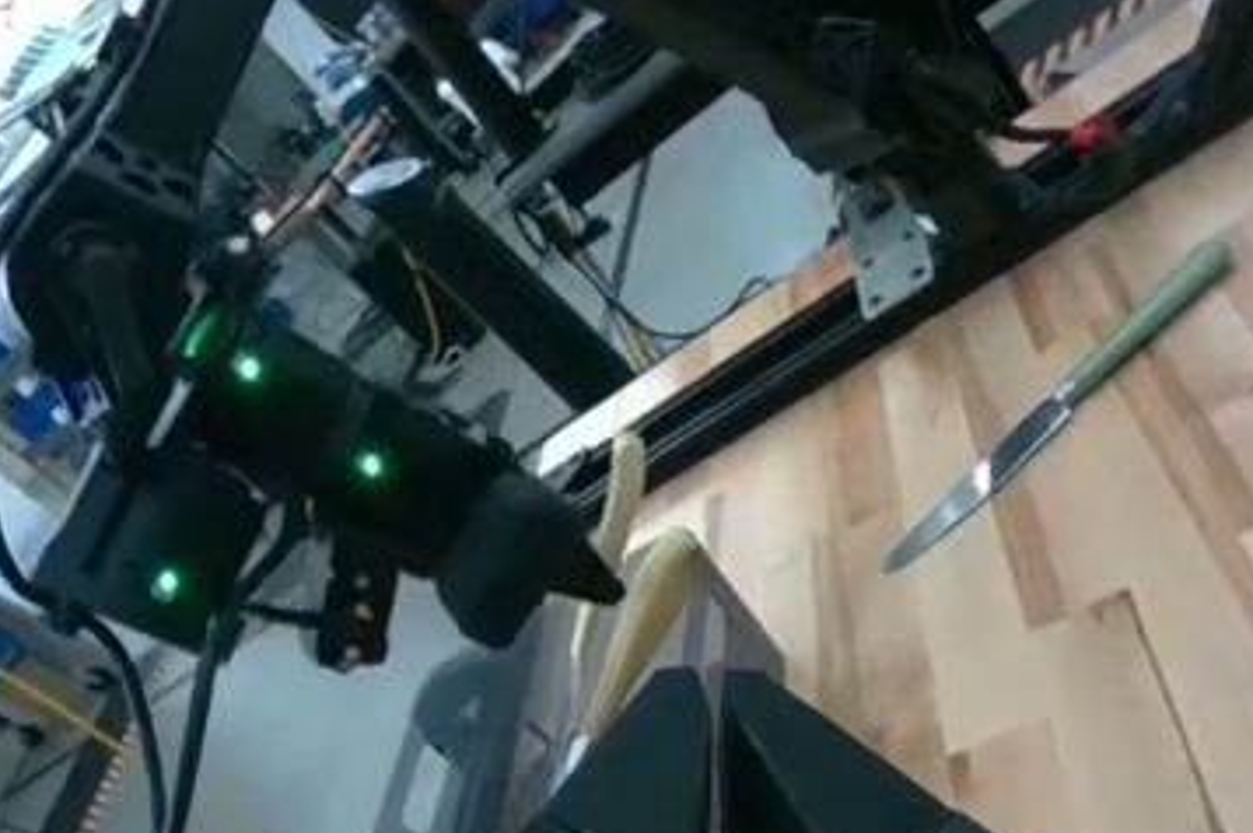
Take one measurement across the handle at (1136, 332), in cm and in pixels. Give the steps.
Actual size: about 10.0 cm
Edge pixels: (1073, 393), (1227, 245)
Size in pixels = sqrt((1227 - 1073)^2 + (393 - 245)^2) = 214 px
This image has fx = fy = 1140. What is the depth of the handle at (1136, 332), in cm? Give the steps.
Distance = focal length * actual size / size in pixels = 1140 * 10.0 / 214 = 53.3 cm
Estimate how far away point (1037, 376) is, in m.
0.576
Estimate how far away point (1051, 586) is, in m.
0.474
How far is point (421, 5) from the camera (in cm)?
104.0
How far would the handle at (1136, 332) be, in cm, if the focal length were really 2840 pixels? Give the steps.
Distance = focal length * actual size / size in pixels = 2840 * 10.0 / 214 = 132.7 cm
